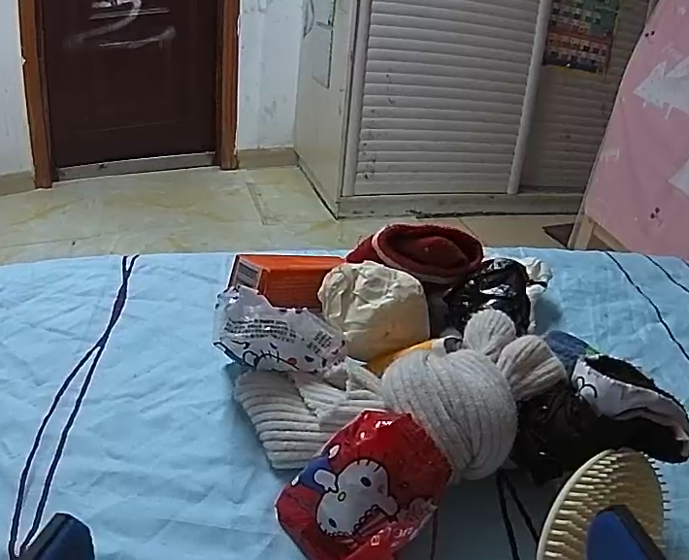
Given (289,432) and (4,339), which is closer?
(289,432)

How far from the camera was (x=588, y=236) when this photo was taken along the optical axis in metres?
1.86

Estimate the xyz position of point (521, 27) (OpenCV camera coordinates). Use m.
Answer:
(0.660, -0.964, 2.038)

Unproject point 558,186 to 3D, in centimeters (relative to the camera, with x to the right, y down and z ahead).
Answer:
(94.9, -43.1, 252.1)

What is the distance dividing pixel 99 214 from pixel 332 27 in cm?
111.4

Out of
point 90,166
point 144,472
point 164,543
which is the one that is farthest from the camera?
point 90,166

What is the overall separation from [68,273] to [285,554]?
250 mm

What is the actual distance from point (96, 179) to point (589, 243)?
2011 mm

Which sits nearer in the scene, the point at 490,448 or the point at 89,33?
the point at 490,448

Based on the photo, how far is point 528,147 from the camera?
2.37 m

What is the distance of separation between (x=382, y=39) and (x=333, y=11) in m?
0.23

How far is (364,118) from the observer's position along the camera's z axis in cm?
206.6

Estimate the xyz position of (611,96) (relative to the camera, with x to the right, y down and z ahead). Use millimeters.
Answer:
(1168, -835, 2359)

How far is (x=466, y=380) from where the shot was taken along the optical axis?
221mm

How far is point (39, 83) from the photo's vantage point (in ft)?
7.05

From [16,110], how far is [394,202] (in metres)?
1.63

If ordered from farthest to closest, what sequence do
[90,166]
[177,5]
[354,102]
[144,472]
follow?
[90,166]
[177,5]
[354,102]
[144,472]

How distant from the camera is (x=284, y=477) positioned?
0.24m

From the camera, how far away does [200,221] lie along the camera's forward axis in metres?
2.13

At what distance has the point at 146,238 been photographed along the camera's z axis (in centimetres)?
200.4

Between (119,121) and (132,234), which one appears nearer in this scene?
(132,234)

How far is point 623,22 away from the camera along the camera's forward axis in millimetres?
2186

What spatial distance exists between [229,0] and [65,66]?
2.400ft
